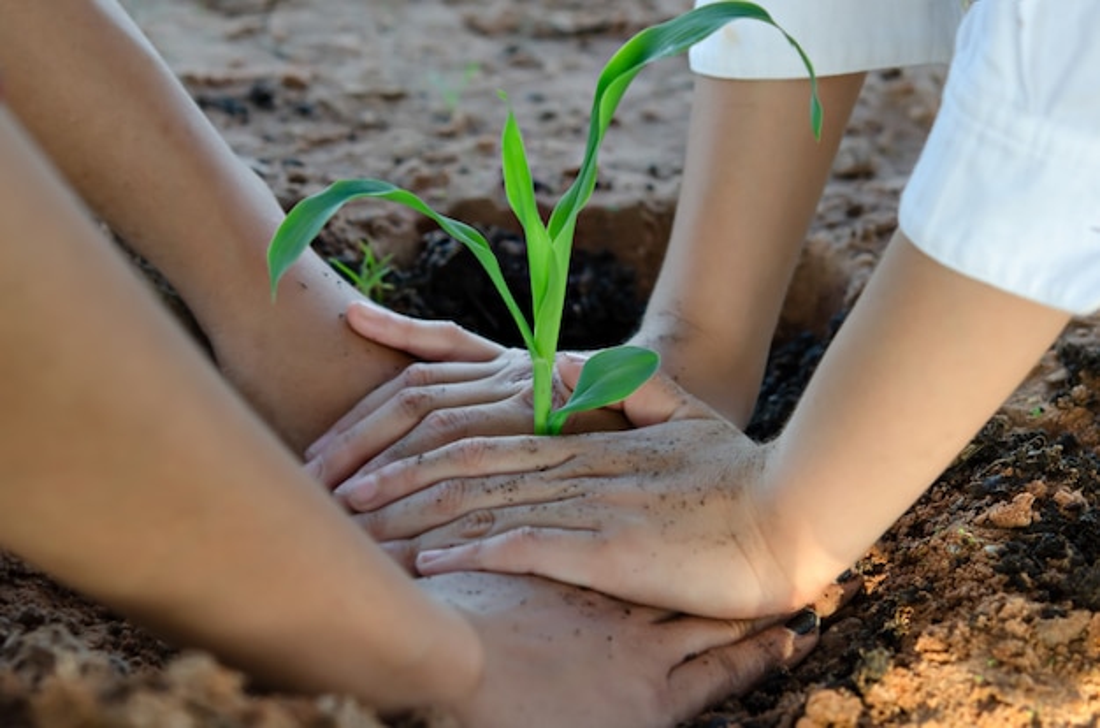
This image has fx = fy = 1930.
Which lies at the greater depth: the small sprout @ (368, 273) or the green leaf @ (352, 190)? The small sprout.
